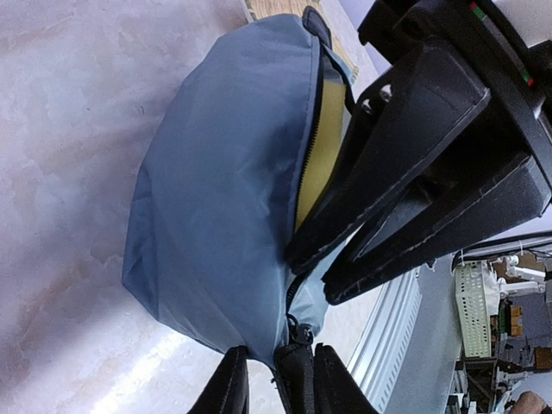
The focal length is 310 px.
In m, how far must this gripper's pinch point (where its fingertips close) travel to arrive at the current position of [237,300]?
0.025

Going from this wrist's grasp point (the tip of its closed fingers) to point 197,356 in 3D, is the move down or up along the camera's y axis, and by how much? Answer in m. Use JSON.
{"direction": "down", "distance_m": 0.043}

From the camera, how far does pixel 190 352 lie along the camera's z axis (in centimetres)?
16.8

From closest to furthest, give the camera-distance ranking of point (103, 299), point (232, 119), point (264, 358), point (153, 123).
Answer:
point (264, 358), point (232, 119), point (103, 299), point (153, 123)

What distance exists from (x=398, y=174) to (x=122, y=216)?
0.476 ft

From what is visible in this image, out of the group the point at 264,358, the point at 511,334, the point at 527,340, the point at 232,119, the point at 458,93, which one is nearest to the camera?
the point at 458,93

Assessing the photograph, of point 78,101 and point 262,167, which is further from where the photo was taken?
point 78,101

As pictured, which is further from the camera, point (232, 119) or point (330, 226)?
point (232, 119)

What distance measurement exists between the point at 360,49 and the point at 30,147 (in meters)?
0.589

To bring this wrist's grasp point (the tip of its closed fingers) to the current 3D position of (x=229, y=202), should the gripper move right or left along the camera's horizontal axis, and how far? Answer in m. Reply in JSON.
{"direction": "left", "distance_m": 0.018}

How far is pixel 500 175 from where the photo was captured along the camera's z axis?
0.065 metres

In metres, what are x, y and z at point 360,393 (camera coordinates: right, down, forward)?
(0.021, 0.046, 0.064)

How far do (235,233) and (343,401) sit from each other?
2.46 inches

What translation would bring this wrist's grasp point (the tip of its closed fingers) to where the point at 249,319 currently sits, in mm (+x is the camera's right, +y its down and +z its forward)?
(-10, -15, -2)

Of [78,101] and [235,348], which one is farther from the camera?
[78,101]

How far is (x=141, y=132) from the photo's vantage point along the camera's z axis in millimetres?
174

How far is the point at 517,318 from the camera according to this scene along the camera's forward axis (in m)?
2.792

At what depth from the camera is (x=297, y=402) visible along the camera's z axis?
0.078 meters

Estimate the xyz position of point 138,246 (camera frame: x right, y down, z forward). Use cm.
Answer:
(-7.4, 2.1, 15.1)

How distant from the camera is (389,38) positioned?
0.093 meters

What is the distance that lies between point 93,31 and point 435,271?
0.691 metres

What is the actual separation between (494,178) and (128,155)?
17.8 centimetres

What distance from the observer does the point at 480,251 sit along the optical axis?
703mm

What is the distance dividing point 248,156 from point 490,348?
0.973 metres

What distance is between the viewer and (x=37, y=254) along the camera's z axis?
11.7cm

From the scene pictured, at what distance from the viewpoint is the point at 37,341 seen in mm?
106

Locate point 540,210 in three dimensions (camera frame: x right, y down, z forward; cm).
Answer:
(7.4, 0.1, 6.3)
